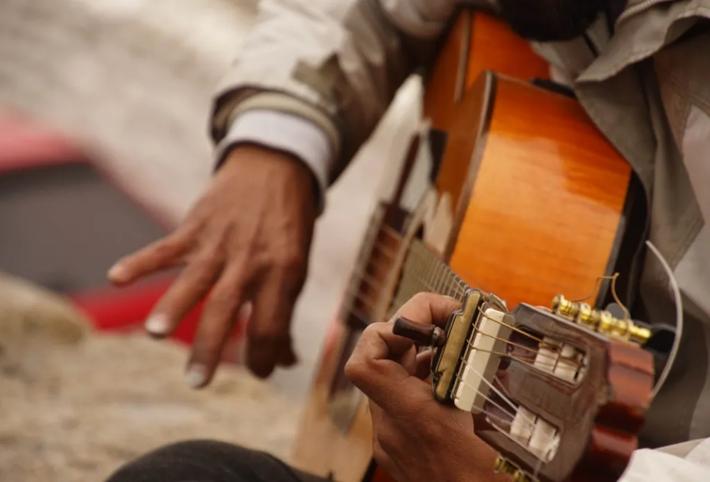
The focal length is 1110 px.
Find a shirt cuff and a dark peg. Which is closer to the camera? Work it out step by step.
Shirt cuff: pixel (283, 140), depth: about 87.3 cm
Dark peg: pixel (419, 332), depth: about 54.3 cm
Compare the depths: 54.3 < 87.3
Closer: dark peg
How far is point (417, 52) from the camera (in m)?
0.980
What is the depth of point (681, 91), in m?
0.662
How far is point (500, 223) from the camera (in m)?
0.675
